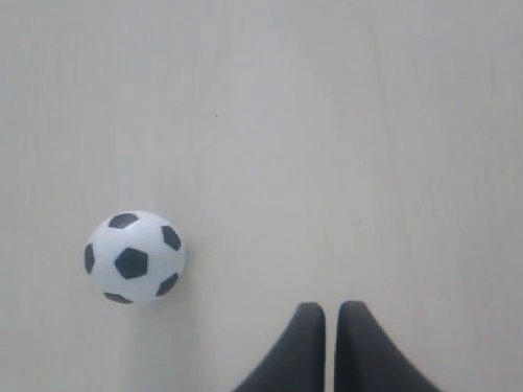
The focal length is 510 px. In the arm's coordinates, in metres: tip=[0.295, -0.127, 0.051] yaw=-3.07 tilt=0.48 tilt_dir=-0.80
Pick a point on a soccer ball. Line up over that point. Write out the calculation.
Soccer ball: at (134, 257)
Where the gripper would land: (395, 319)
Offset right in the picture ≈ -0.087 m
Offset up in the picture ≈ 0.021 m
Picture right, in the arm's axes = (cos(yaw), sin(yaw)) = (cos(-3.07), sin(-3.07)) = (-0.997, -0.072)
Picture up, in the arm's axes = (-sin(yaw), cos(yaw)) = (0.072, -0.997)
Move = offset right × picture right + offset up × picture up = -0.087 × (-0.997, -0.072) + 0.021 × (0.072, -0.997) = (0.088, -0.015) m
New position = tip + move = (0.295, -0.127) + (0.088, -0.015) = (0.383, -0.142) m
Length of the move = √(0.088² + (-0.015)²) = 0.089 m
Lined up before the move (within 0.02 m)? 0.089 ≥ 0.02, so no
